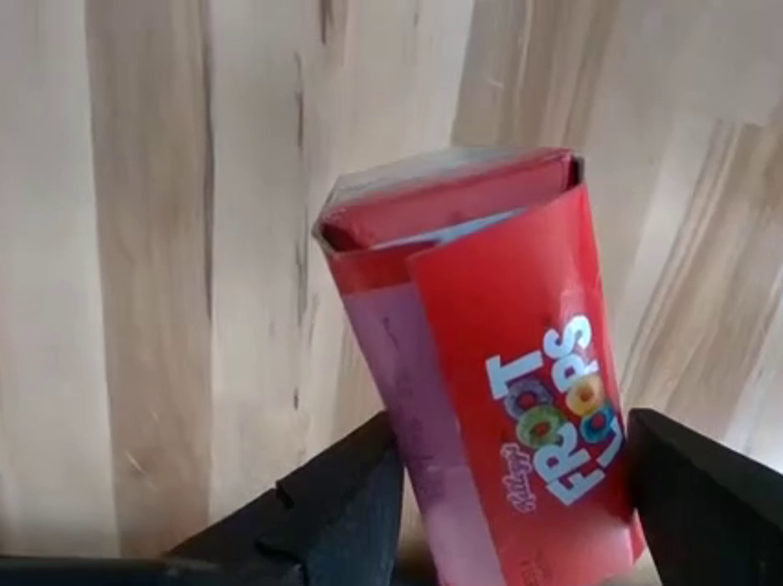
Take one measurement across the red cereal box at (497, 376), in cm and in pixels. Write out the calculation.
Physical span ≈ 3.6 cm
Edges: (383, 397), (611, 357)
Span in pixels = √((611 − 383)² + (397 − 357)²) = 231 px
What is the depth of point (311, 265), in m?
0.250
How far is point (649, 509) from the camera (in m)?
0.094
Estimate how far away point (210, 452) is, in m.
0.283
